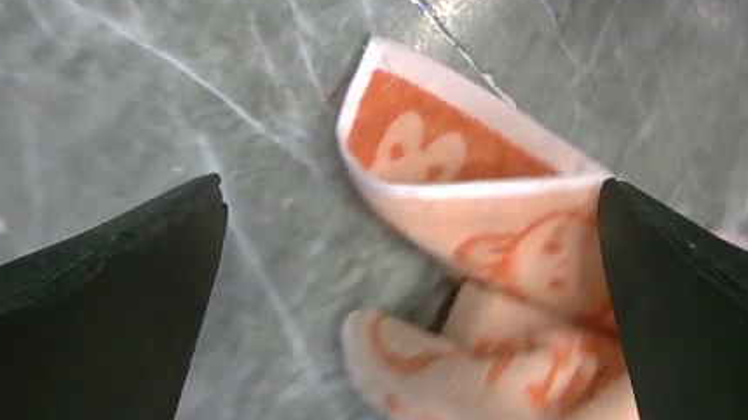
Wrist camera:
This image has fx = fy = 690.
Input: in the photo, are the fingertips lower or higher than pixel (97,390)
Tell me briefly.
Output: In the photo, the fingertips appear higher than pixel (97,390).
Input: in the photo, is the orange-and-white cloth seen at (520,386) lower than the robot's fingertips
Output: Yes.
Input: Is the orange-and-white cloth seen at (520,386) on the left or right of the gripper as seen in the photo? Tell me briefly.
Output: Measured against the claw, the orange-and-white cloth seen at (520,386) lies right.
